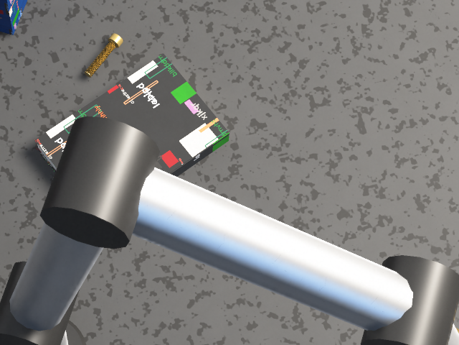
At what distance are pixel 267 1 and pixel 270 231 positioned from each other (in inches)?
28.04

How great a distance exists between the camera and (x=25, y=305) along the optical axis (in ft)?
4.90

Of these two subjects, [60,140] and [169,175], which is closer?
[169,175]

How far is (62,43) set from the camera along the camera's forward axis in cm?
190.2

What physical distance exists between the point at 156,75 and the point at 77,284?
503 millimetres

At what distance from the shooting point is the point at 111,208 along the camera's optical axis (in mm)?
1183

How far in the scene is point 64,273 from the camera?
1.36 m

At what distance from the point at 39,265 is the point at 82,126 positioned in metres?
0.21

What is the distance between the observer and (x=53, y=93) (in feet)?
6.16

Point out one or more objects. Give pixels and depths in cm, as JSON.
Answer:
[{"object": "bolt", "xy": [104, 54], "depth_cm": 188.6}]

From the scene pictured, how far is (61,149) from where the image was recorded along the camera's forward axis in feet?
5.99

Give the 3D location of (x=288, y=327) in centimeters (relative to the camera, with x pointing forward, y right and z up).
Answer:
(178.3, 6.4, -16.8)

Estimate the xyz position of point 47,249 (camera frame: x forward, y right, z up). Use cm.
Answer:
(133.3, -14.8, -6.2)

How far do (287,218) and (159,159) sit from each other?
0.517ft

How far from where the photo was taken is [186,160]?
1827 mm

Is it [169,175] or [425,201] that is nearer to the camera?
[169,175]

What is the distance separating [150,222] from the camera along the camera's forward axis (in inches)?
47.99
